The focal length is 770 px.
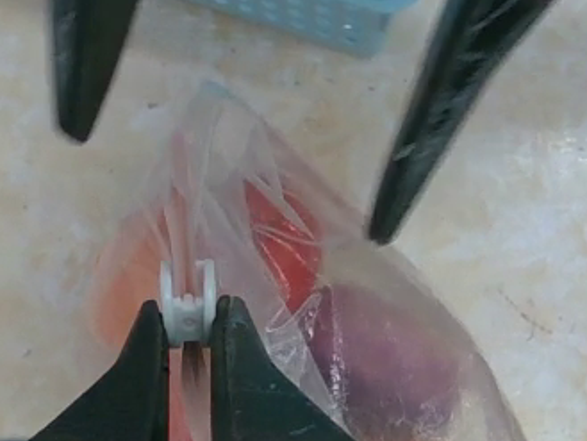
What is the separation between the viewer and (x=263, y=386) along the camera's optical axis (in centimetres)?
10.1

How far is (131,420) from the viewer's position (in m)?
0.087

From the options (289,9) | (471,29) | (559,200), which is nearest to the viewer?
(471,29)

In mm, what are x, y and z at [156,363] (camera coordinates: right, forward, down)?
(-19, 107, 20)

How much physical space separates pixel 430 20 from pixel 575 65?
0.263 feet

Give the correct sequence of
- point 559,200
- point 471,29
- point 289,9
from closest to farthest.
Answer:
1. point 471,29
2. point 289,9
3. point 559,200

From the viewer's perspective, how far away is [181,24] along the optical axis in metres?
0.445

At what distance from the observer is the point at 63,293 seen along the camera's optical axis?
42.1 cm

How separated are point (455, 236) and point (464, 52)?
1.007 ft

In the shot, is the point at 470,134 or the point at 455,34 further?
the point at 470,134

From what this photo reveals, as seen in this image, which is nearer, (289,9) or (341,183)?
(289,9)

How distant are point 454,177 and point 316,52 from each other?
4.05 inches

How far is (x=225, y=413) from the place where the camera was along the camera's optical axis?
0.091 meters

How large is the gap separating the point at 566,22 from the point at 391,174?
342mm

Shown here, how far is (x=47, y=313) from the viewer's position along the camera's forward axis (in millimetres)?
420

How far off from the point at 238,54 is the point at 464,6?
332 millimetres

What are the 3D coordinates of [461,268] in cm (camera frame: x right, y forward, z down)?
(8.7, 41.9, 2.5)

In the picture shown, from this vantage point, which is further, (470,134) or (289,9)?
(470,134)

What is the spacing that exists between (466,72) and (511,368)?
314 mm

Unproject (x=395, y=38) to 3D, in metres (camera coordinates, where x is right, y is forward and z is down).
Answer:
(0.055, 0.440, -0.102)

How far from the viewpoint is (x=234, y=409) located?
0.091m

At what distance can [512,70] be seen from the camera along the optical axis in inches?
17.14

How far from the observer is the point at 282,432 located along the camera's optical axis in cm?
8.5
